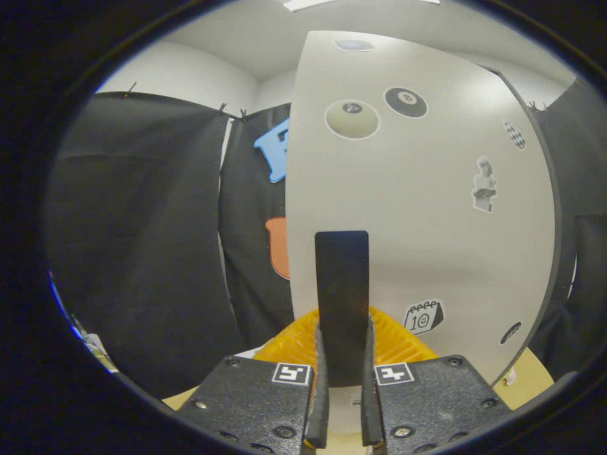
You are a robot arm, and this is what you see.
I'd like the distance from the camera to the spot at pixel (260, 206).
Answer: 38.2 in
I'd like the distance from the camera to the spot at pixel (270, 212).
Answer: 37.4 in
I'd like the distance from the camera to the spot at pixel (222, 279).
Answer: 38.9 in
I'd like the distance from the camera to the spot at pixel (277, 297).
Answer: 36.4 in
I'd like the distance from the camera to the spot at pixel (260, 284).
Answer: 37.8 in
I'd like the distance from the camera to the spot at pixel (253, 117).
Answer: 41.2 in
